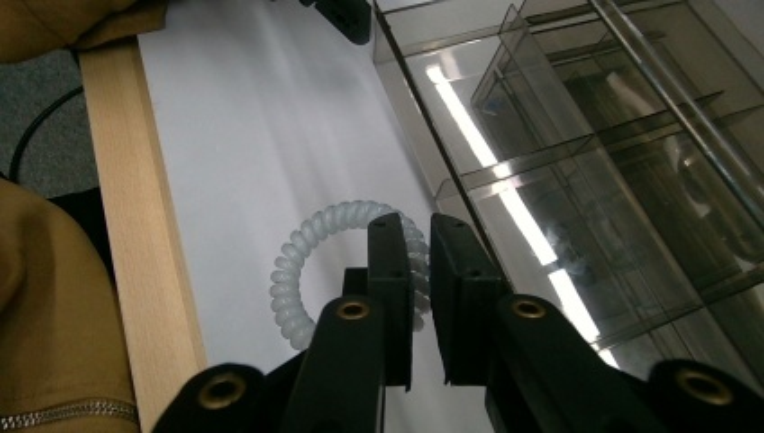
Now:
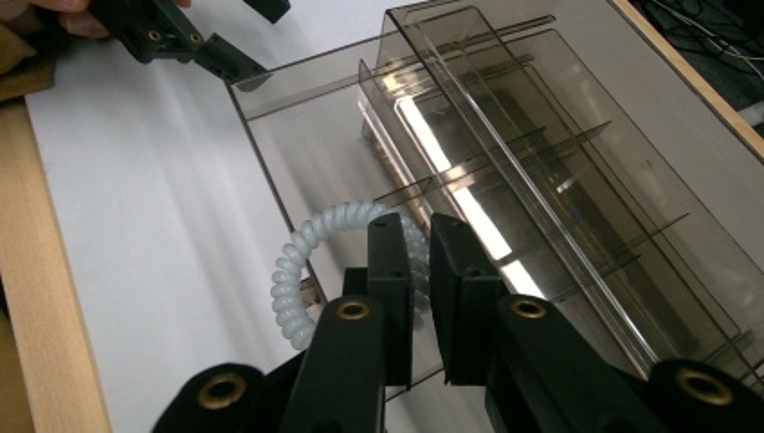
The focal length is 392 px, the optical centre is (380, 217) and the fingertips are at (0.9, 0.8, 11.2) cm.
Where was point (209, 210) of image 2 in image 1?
[311, 163]
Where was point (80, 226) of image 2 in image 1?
[183, 166]
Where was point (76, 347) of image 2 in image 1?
[171, 288]
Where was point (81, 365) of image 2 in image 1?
[176, 306]
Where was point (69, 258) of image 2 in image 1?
[172, 199]
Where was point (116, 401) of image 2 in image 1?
[214, 345]
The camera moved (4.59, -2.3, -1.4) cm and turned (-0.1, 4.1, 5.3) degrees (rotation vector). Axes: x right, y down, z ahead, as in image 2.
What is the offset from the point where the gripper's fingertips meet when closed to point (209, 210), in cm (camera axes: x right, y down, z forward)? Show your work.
In image 1: (311, 163)
Lens distortion: small
Without the rotation = (311, 163) rotated by (0.1, -4.1, -5.3) degrees = (277, 169)
Disparity in x = 277 − 209 = 68 px
Pixels from centre = 277 − 380 = -103 px
Depth = (focal length × move right − pixels from centre × move ahead) / disparity = (392 × 4.59 − (-103) × (-1.4)) / 68 = (1799.28 − 144.2) / 68 = 1655.08 / 68 = 24.3 cm
Right of the camera = (x − centre x) × depth / focal length = (209 − 380) × 24.3 / 392 = -10.6 cm
Down from the camera = (y − centre y) × depth / focal length = (210 − 217) × 24.3 / 392 = -0.4 cm
From the fingertips = (right, down, depth) − fingertips = (-10.6, -0.4, 24.3) − (0.9, 0.8, 11.2) = (-11.5, -1.2, 13.1) cm
Between the fingers? no
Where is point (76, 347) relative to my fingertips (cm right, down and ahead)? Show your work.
In image 1: (171, 288)
Lens distortion: small
Without the rotation = (171, 288) rotated by (0.1, -4.1, -5.3) degrees = (141, 311)
Disparity in x = 141 − 76 = 65 px
Pixels from centre = 141 − 380 = -239 px
Depth = (focal length × move right − pixels from centre × move ahead) / disparity = (392 × 4.59 − (-239) × (-1.4)) / 65 = (1799.28 − 334.6) / 65 = 1464.68 / 65 = 22.5 cm
Right of the camera ≈ -17.6 cm
Down from the camera ≈ 7.5 cm
From the fingertips = (right, down, depth) − fingertips = (-17.6, 7.5, 22.5) − (0.9, 0.8, 11.2) = (-18.5, 6.7, 11.3) cm
Between the fingers? no
